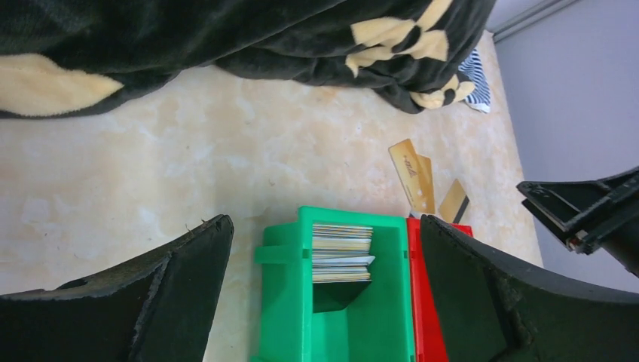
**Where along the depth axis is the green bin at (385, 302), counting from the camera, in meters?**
It's roughly 0.302 m from the lens.

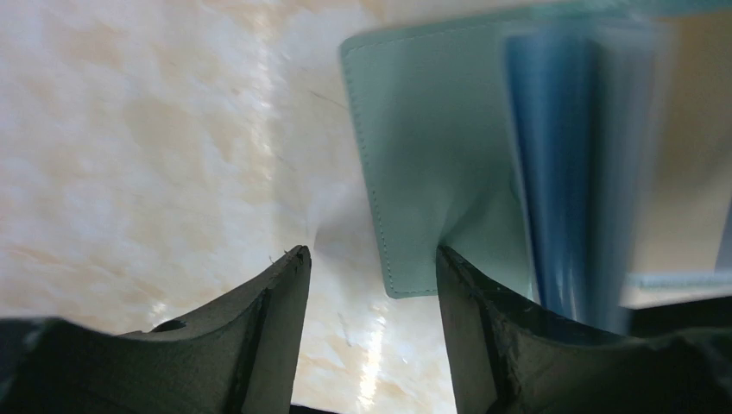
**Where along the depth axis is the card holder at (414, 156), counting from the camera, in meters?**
It's roughly 0.136 m from the lens.

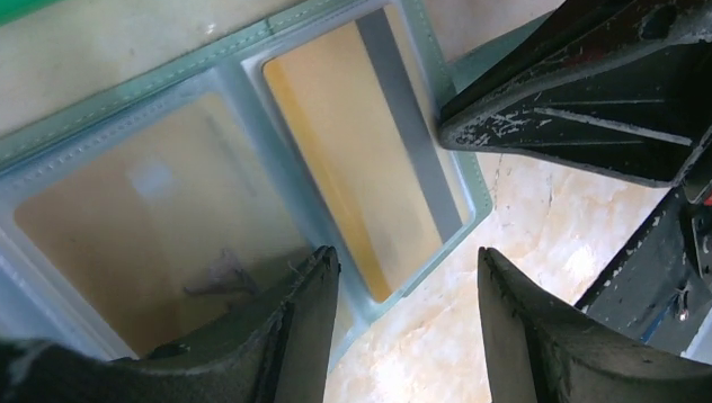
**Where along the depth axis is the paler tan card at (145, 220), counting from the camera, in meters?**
It's roughly 0.130 m from the lens.

